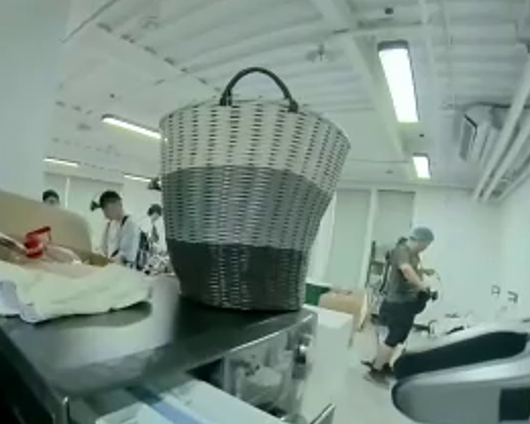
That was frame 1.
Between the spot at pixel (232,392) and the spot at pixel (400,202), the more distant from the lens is the spot at pixel (400,202).
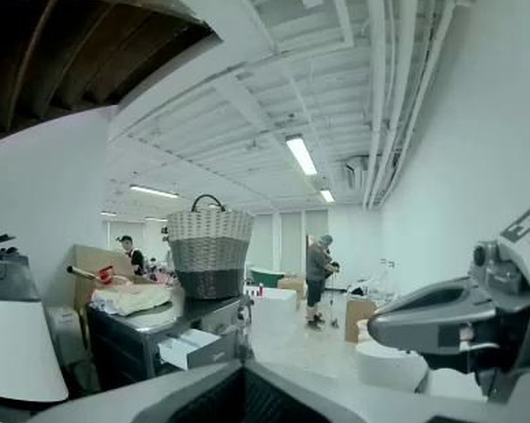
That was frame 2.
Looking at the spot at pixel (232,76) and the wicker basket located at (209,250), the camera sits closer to the wicker basket located at (209,250).
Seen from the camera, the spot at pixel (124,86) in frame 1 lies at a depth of 3.3 m.
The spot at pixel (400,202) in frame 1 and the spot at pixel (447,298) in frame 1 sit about 1.6 m from each other.
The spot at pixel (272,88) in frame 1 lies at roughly 3.3 m from the camera.
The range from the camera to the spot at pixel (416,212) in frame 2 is 2.4 m.
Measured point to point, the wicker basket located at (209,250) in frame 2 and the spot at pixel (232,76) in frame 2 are 1.6 m apart.
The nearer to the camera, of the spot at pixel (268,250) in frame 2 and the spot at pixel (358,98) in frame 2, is the spot at pixel (358,98) in frame 2.
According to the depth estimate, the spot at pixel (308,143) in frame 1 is 0.6 m from the camera.
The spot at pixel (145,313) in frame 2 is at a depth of 0.6 m.
